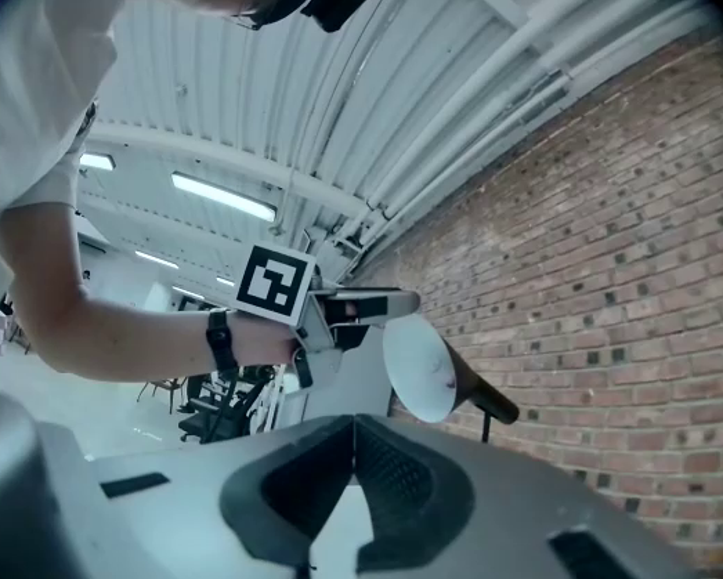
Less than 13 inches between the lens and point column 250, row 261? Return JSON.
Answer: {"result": true}
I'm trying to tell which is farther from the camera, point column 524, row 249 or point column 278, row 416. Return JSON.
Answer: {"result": "point column 278, row 416"}
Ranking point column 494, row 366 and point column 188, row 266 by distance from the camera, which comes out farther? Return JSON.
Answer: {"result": "point column 188, row 266"}
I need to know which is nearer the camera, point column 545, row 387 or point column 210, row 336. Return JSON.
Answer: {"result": "point column 210, row 336"}
